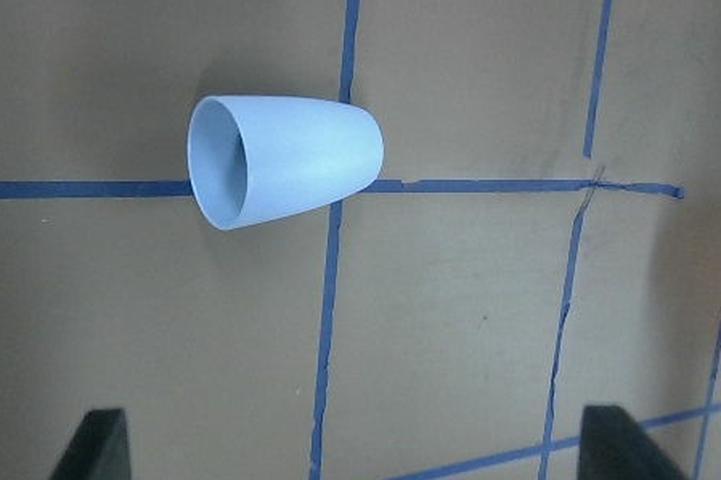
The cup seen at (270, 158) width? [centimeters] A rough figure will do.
About 7 cm.
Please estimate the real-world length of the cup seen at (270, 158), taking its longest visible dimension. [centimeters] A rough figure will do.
About 12 cm.
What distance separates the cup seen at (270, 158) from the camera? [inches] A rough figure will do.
About 16 in.
